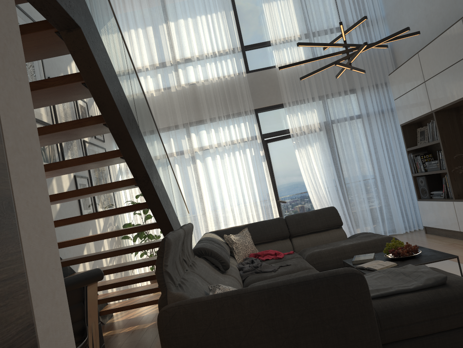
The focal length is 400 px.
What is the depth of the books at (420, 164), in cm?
594.6
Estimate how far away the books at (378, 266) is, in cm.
322.1
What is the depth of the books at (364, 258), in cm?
354.6
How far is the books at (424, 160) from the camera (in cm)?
577.4
